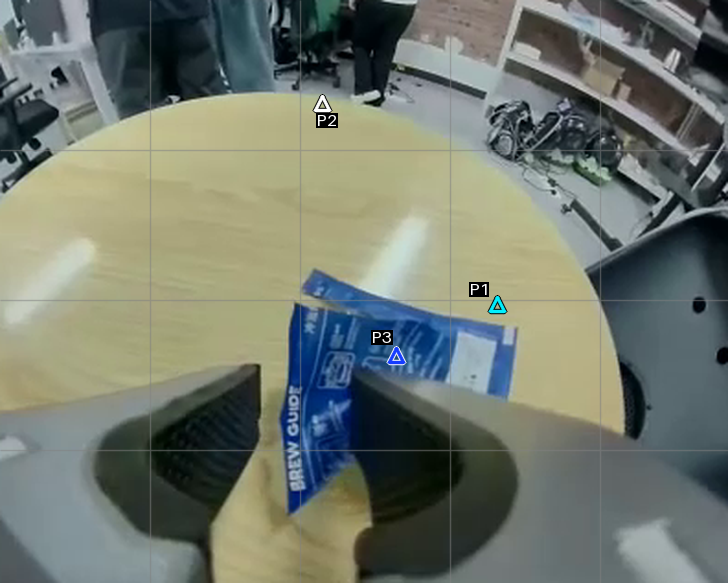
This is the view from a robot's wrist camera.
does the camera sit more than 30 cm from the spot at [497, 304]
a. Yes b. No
b.

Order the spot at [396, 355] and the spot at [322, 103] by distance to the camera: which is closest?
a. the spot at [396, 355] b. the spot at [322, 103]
a.

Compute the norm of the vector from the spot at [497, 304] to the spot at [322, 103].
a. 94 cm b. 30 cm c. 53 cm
b.

